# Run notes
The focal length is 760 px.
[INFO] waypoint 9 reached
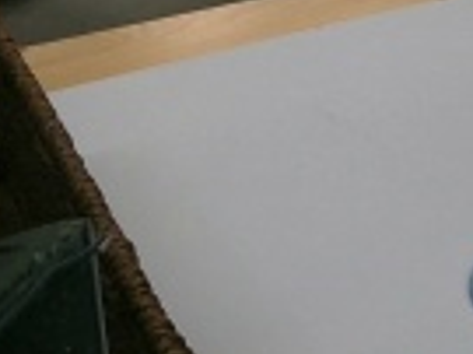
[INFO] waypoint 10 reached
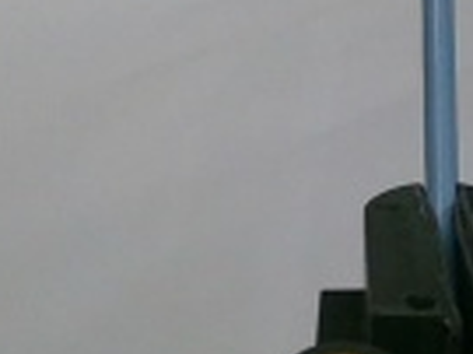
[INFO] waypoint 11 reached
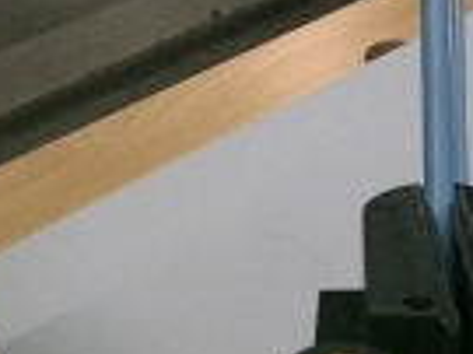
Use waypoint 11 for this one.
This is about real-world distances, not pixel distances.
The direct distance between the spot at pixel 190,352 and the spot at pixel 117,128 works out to 8.8 inches.
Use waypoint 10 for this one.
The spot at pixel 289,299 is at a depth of 11.3 inches.
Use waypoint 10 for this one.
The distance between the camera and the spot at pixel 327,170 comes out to 13.2 inches.
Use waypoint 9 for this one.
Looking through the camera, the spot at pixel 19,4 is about 73.4 inches away.
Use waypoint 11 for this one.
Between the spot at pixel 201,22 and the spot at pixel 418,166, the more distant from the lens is the spot at pixel 201,22.
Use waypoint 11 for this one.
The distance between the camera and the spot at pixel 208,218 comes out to 19.2 inches.
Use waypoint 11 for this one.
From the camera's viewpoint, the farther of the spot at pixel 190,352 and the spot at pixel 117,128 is the spot at pixel 117,128.
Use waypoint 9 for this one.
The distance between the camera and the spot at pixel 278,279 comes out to 13.4 inches.
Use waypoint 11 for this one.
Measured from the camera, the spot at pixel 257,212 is 19.1 inches away.
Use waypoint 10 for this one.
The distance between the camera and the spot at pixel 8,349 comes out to 10.6 inches.
